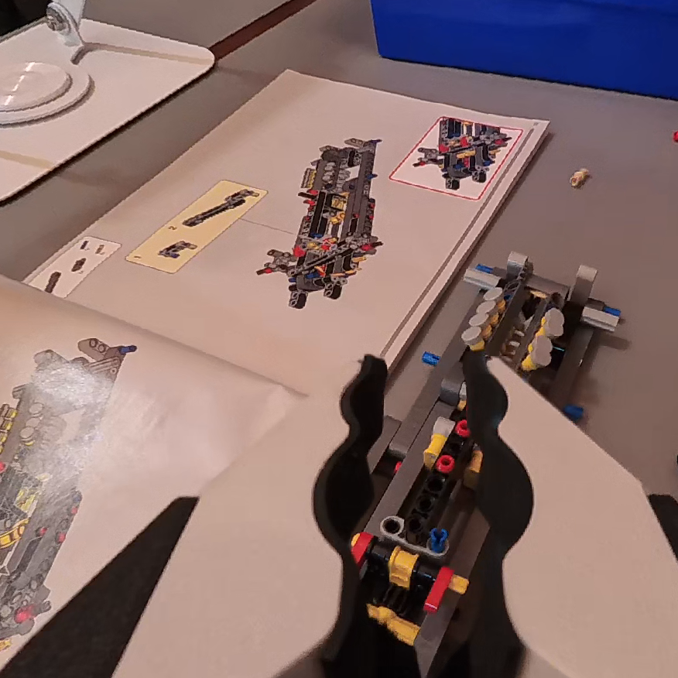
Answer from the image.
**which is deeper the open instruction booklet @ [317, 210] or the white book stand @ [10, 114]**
The white book stand is deeper.

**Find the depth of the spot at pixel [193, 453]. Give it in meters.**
The camera is 0.241 m from the spot at pixel [193, 453].

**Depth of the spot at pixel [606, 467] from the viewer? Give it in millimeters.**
Approximately 94 mm.

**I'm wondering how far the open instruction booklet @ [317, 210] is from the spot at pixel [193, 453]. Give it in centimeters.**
About 17.1 cm.

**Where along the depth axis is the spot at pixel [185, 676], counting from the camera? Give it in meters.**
It's roughly 0.067 m from the lens.

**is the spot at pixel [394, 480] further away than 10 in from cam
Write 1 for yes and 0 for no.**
0

